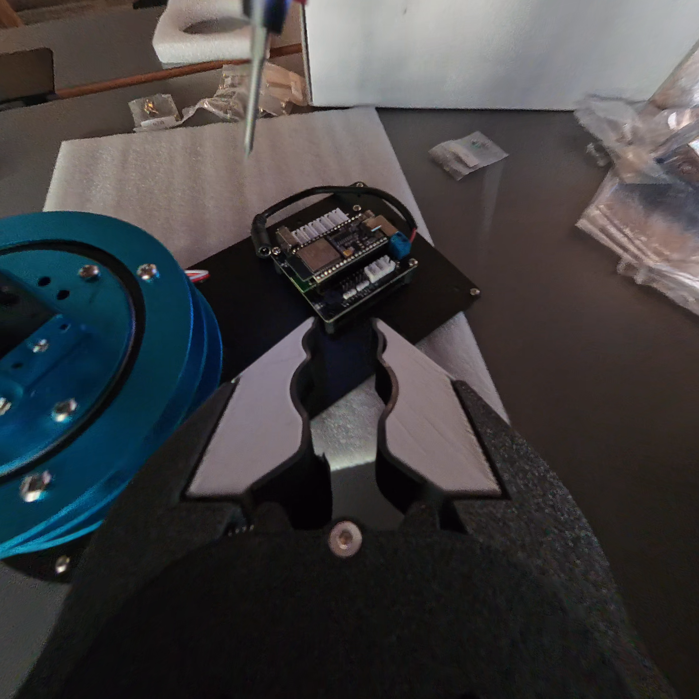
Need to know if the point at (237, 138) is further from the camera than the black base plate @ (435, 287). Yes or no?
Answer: yes
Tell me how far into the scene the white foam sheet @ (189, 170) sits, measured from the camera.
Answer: Somewhere near 0.243 meters.
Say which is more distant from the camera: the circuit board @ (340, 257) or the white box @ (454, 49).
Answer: I'd go with the white box.
